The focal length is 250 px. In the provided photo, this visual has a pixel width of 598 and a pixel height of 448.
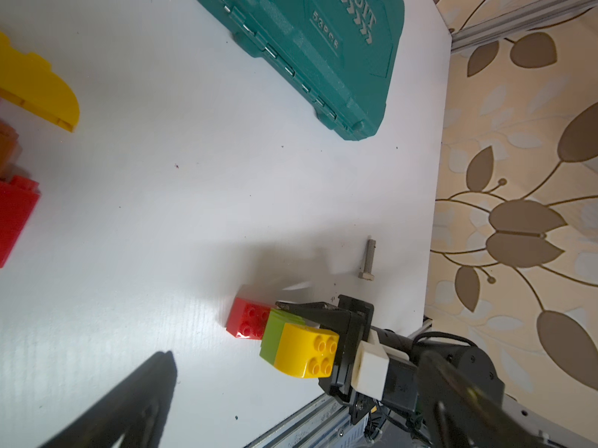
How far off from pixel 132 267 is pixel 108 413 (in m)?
0.146

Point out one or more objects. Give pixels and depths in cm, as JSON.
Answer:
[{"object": "loose red brick", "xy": [247, 319], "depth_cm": 24.4}]

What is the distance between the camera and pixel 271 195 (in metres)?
0.274

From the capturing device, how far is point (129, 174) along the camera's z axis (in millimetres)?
182

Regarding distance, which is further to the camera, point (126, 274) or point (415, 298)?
point (415, 298)

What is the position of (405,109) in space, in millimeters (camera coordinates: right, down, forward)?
(206, -207, 485)

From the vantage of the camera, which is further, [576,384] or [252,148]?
[576,384]

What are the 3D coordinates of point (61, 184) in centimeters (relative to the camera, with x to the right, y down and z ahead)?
(-15.1, -2.3, 15.7)

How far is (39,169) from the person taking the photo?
0.490ft

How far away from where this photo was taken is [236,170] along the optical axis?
0.792ft

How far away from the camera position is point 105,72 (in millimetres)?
167

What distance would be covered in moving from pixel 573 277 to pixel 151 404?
2.546 feet

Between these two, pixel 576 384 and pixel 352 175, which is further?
pixel 576 384

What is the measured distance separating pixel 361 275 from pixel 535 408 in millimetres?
556

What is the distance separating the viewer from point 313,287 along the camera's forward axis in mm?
336

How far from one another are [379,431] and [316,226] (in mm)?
449

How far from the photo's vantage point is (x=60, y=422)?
0.166 m

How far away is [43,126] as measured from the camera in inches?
5.87
